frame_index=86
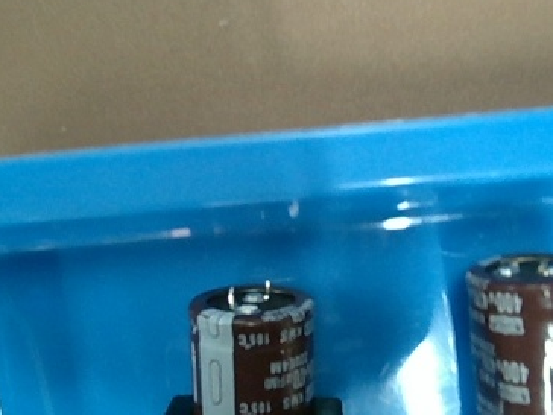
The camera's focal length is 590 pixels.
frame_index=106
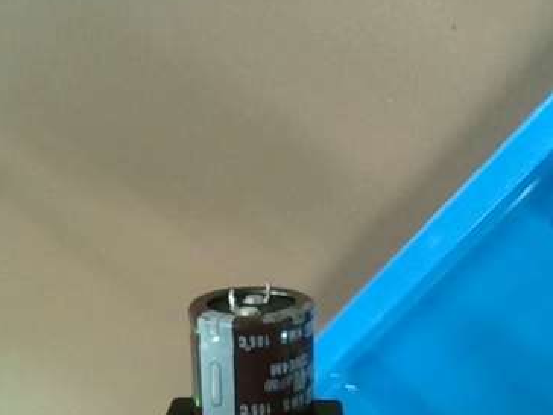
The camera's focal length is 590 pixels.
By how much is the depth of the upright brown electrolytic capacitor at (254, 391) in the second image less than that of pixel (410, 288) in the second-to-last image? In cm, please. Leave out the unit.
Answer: 2.6
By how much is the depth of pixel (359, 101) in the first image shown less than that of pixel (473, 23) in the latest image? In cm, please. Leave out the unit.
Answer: 8.8
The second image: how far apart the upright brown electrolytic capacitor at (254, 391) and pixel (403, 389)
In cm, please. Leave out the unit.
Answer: 17.6
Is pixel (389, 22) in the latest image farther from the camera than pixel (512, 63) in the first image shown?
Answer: Yes
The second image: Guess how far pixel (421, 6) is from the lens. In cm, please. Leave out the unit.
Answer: 24.5
